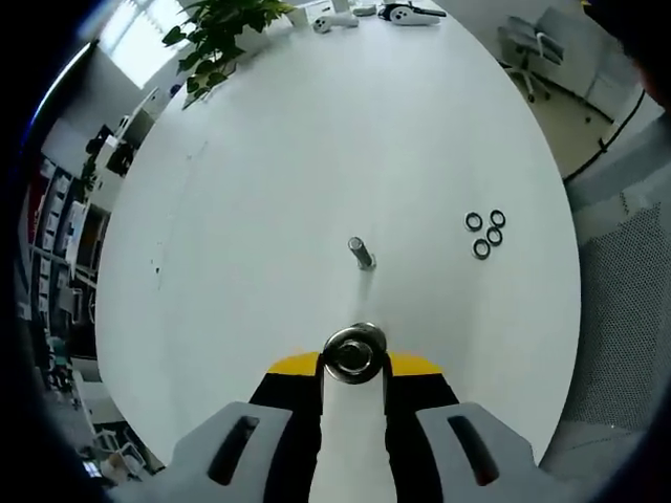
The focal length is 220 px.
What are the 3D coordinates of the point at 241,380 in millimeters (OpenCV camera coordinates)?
(-122, 139, 195)

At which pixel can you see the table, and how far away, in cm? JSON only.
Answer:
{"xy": [273, 178], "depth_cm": 24.8}

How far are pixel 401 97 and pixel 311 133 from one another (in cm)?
13.5

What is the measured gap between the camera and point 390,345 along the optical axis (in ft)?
0.583

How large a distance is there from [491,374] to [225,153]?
0.450 m

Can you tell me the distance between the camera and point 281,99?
11.75 inches

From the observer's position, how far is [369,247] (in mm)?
203

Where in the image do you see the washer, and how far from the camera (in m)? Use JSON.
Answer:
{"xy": [353, 352], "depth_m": 0.123}

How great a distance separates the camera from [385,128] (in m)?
0.235

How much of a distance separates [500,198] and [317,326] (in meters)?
0.224

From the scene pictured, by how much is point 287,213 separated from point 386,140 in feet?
0.457

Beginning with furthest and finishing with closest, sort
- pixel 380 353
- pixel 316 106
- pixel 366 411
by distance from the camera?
1. pixel 316 106
2. pixel 366 411
3. pixel 380 353

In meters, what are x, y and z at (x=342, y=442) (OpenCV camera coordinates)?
(-0.009, 0.184, 0.160)

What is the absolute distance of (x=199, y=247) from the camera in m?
0.250

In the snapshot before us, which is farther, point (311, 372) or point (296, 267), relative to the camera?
point (296, 267)

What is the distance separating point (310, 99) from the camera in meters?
0.280

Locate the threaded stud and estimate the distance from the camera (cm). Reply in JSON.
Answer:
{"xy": [362, 253], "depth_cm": 15.8}

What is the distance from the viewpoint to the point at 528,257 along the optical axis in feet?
0.549

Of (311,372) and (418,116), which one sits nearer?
(311,372)

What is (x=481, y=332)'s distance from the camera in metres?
0.163
